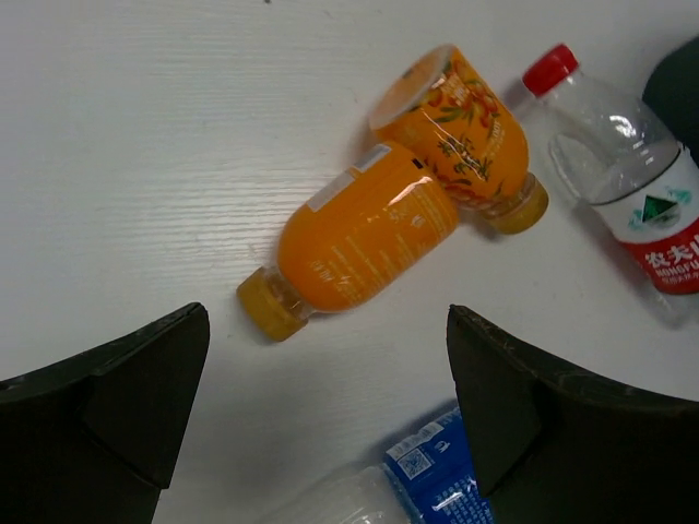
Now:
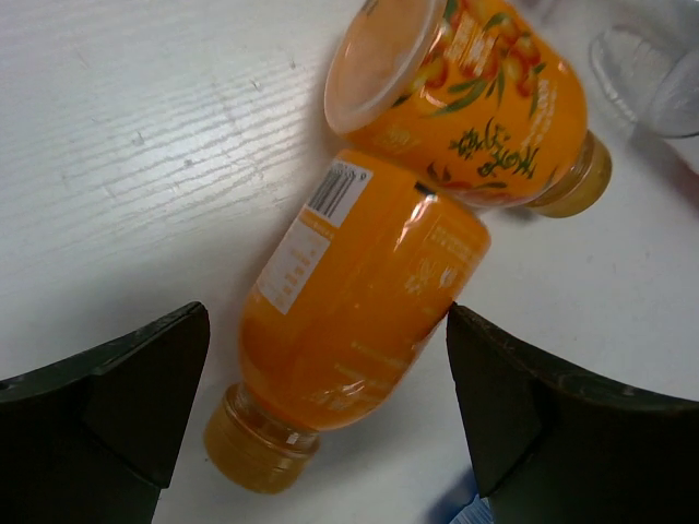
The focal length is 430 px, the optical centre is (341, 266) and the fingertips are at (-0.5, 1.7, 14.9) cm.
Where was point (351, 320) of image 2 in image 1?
[351, 222]
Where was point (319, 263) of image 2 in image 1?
[344, 189]
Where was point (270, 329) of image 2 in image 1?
[305, 220]
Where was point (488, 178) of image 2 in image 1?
[460, 175]
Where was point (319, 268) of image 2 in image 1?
[343, 191]
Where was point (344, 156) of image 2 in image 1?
[378, 143]
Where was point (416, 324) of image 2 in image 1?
[391, 243]
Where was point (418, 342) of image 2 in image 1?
[391, 263]
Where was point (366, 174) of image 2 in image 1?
[388, 149]
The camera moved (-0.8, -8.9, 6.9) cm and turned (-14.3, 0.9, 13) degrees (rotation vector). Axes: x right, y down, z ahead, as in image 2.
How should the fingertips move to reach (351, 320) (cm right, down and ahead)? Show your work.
Match in image 1: (351, 222)
Lens distortion: small
With the camera's turn undone = (351, 222) rotated by (14.3, -0.9, -13) degrees = (321, 109)
Disparity in y = 109 - 320 = -211 px
Pixels from centre = 109 - 266 = -157 px
Depth = (focal length × move down - pixels from centre × move ahead) / disparity = (430 × (-8.9) - (-157) × 6.9) / (-211) = (-3827 - (-1083.3)) / (-211) = -2743.7 / (-211) = 13.0 cm
Right of the camera = (x - centre x) × depth / focal length = (351 - 341) × 13.0 / 430 = 0.3 cm
Down from the camera = (y - centre y) × depth / focal length = (320 - 266) × 13.0 / 430 = 1.6 cm
Offset = (right, down, depth) - fingertips = (0.3, 1.6, 13.0) - (-0.5, 1.7, 14.9) = (0.8, -0.1, -1.9) cm
Between the fingers? maybe
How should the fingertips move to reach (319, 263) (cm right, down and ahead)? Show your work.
Match in image 1: (344, 189)
Lens distortion: small
With the camera's turn undone = (344, 189) rotated by (14.3, -0.9, -13) degrees = (306, 74)
Disparity in y = 74 - 263 = -189 px
Pixels from centre = 74 - 266 = -192 px
Depth = (focal length × move down - pixels from centre × move ahead) / disparity = (430 × (-8.9) - (-192) × 6.9) / (-189) = (-3827 - (-1324.8)) / (-189) = -2502.2 / (-189) = 13.2 cm
Right of the camera = (x - centre x) × depth / focal length = (319 - 341) × 13.2 / 430 = -0.7 cm
Down from the camera = (y - centre y) × depth / focal length = (263 - 266) × 13.2 / 430 = -0.1 cm
Offset = (right, down, depth) - fingertips = (-0.7, -0.1, 13.2) - (-0.5, 1.7, 14.9) = (-0.2, -1.8, -1.7) cm
Between the fingers? no
